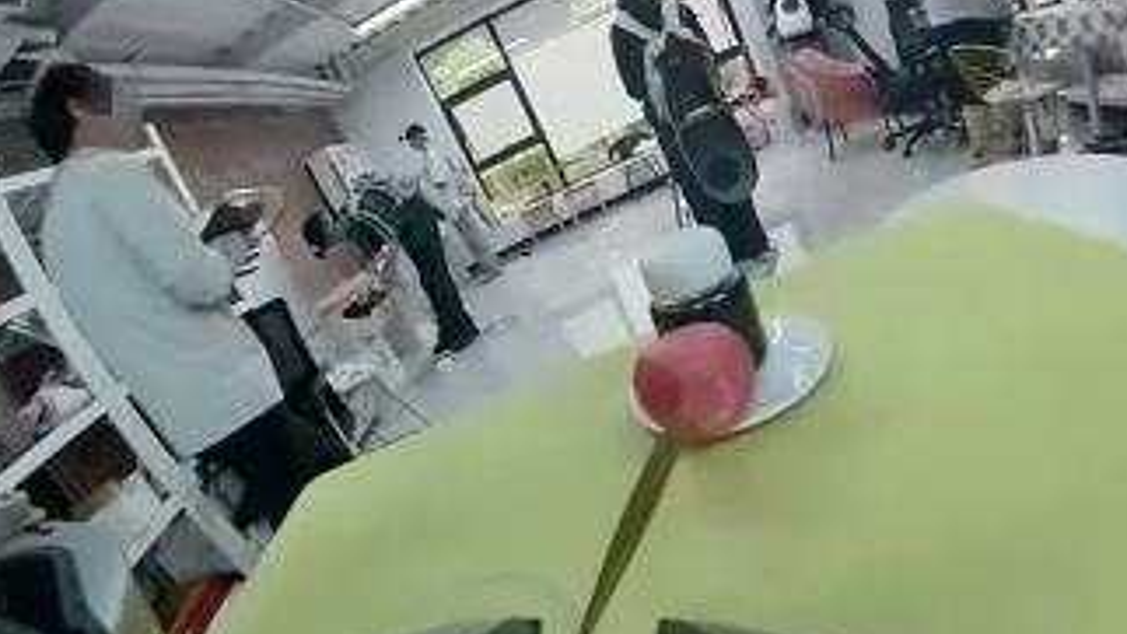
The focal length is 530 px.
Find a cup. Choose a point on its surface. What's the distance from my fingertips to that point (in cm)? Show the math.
Where the fingertips would meet: pixel (559, 609), depth: about 10.7 cm
Cup: pixel (691, 274), depth: about 34.9 cm
Ahead = object depth - fingertip depth = 34.9 - 10.7 = 24.2 cm
Right of the fingertips: about 7.4 cm
Down from the fingertips: about -11.1 cm
Distance = sqrt(ahead^2 + right^2 + down^2) = sqrt(24.2^2 + 7.4^2 + (-11.1)^2) = 27.6 cm
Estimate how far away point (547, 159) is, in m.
4.32
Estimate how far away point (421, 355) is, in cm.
345.3
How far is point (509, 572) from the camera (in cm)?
31.0
